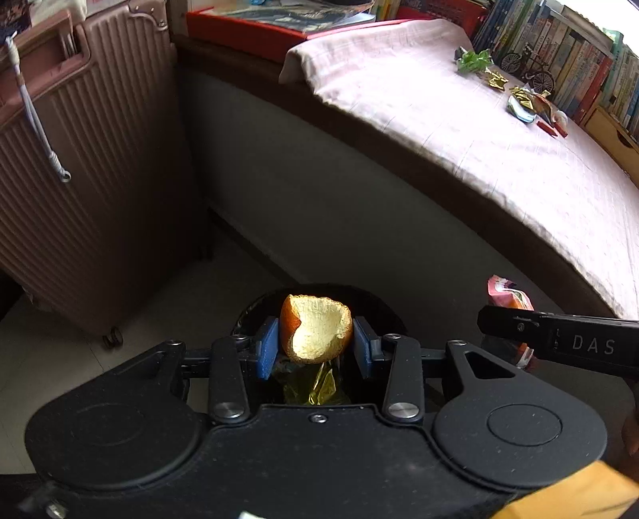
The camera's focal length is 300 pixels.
Compute the depth of the surface at [551, 138] in camera coordinates.
Options: 0.738 metres | 0.378 metres
0.378 metres

Compute the depth of the surface at [285, 108] in camera coordinates.
Options: 0.723 metres | 0.390 metres
0.390 metres

Compute the depth of the surface at [472, 218] in camera coordinates.
Options: 0.308 metres | 0.624 metres
0.308 metres

Compute the depth of the surface at [536, 223] in camera coordinates.
Options: 0.424 metres | 0.254 metres
0.254 metres

Compute the depth of the surface at [231, 57] in camera coordinates.
Options: 0.608 metres | 0.377 metres
0.377 metres

Compute the depth of the surface at [520, 383] in camera coordinates.
Options: 0.062 metres | 0.119 metres | 0.032 metres | 0.017 metres
0.062 metres

